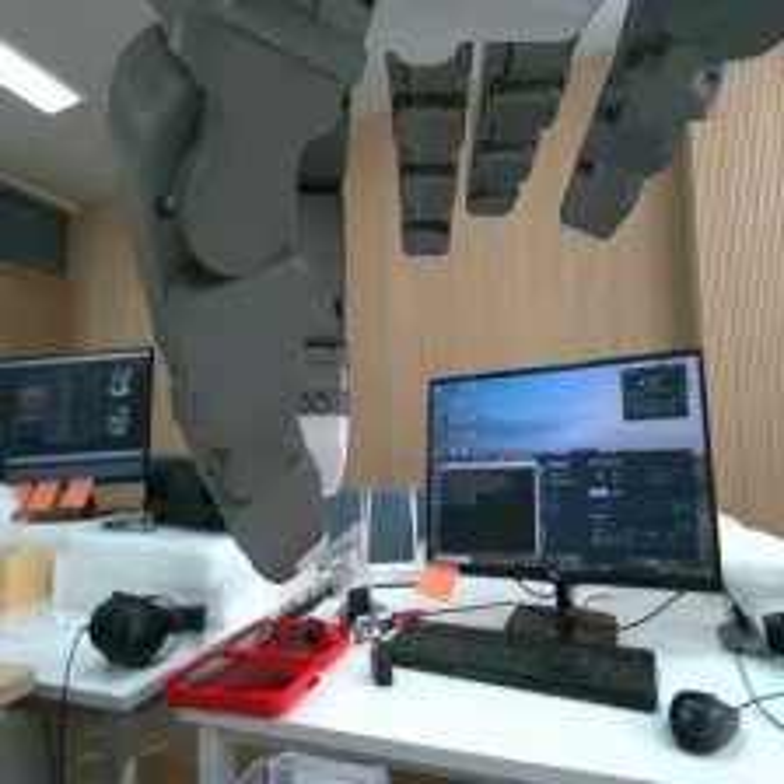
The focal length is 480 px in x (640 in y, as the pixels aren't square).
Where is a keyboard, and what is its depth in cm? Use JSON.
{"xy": [614, 677], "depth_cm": 70.1}
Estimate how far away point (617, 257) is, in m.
2.579
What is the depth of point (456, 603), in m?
1.089
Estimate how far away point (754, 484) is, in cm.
208.3
